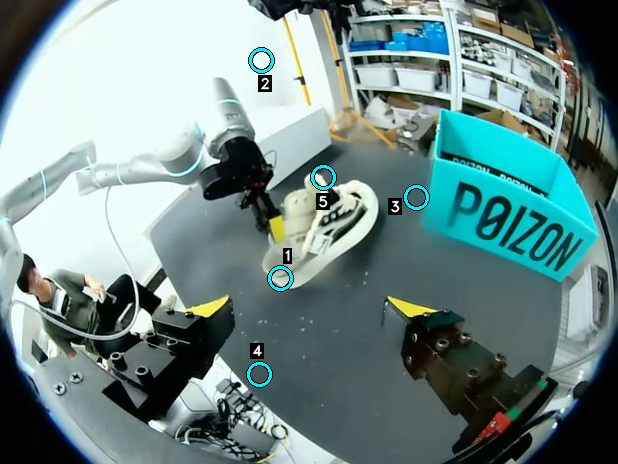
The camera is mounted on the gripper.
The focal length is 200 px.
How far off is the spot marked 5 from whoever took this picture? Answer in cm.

It's roughly 53.9 centimetres from the lens.

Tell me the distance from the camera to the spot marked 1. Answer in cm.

It's about 32.7 centimetres away.

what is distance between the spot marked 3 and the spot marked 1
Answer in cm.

Best guess: 33.6 centimetres.

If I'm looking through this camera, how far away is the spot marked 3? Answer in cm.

Somewhere near 41.1 centimetres.

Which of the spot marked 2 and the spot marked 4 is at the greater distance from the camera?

Probably the spot marked 2.

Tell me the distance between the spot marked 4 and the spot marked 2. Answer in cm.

I'd say 209.3 centimetres.

